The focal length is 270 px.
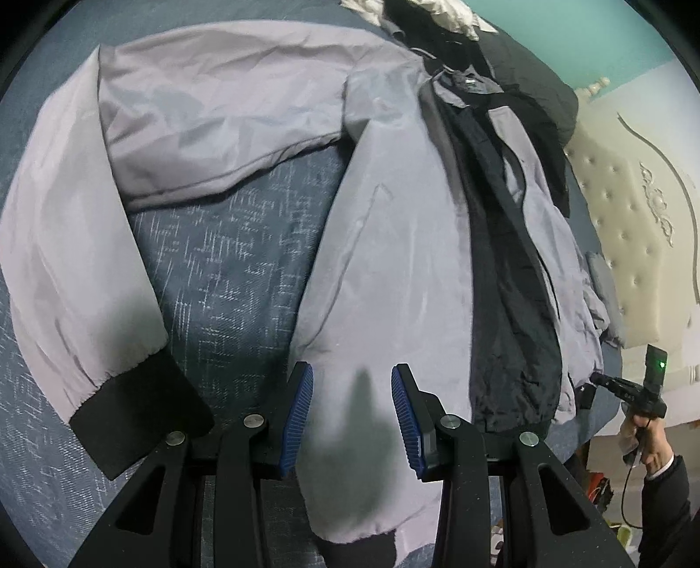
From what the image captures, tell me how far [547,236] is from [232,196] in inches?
16.48

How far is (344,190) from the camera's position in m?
0.170

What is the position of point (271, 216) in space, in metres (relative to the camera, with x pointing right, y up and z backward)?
(-0.051, 0.044, -0.165)

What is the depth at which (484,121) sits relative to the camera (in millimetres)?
364

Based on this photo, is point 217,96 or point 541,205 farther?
point 541,205

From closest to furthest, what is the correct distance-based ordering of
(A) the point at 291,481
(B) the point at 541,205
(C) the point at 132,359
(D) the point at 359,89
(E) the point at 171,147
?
(C) the point at 132,359 < (E) the point at 171,147 < (A) the point at 291,481 < (D) the point at 359,89 < (B) the point at 541,205

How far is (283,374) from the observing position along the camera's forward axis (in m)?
0.145

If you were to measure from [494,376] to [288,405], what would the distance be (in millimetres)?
207

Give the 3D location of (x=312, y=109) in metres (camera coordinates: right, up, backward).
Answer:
(-0.030, 0.142, -0.185)

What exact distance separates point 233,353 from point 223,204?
0.090 meters

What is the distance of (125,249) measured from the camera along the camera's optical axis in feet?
0.218

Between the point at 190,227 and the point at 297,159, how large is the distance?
0.306 feet

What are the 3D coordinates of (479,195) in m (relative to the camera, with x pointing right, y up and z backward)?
(0.151, 0.105, -0.279)

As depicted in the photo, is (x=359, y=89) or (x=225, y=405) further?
(x=359, y=89)

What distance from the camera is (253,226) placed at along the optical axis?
157 millimetres

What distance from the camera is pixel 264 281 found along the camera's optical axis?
15.4 cm

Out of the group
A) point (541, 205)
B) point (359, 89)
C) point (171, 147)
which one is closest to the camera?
point (171, 147)

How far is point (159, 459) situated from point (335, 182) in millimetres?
196

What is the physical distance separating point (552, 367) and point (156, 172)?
400 mm

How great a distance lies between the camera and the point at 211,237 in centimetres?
14.2

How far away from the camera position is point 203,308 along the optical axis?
13.1cm

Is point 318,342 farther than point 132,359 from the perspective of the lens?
Yes

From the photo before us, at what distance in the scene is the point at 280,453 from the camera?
2.59 inches
